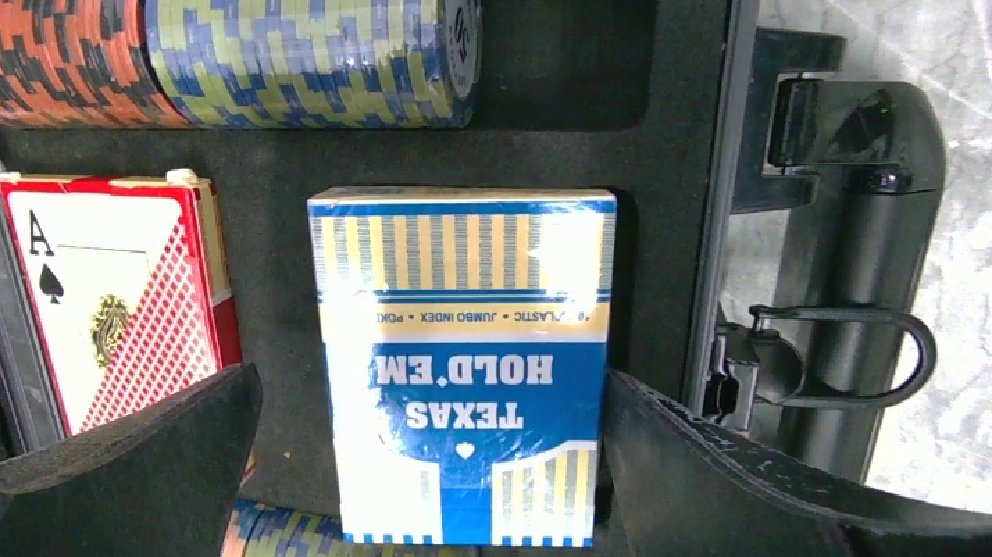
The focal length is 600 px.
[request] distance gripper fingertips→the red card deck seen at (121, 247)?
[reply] 91 mm
